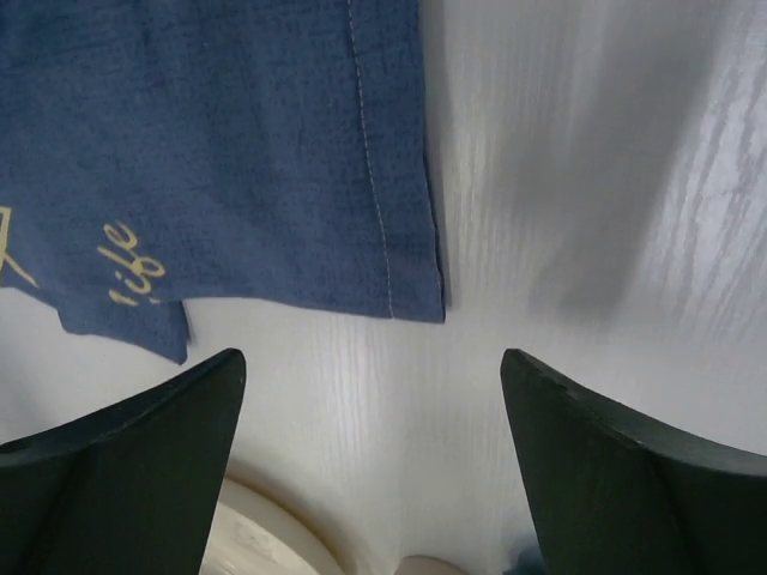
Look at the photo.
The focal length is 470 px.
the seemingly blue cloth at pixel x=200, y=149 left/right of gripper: Left.
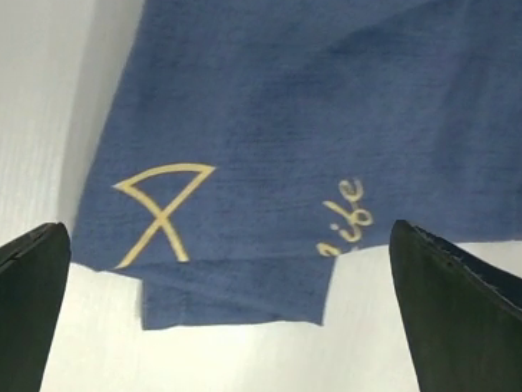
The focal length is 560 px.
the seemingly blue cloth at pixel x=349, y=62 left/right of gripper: Right.
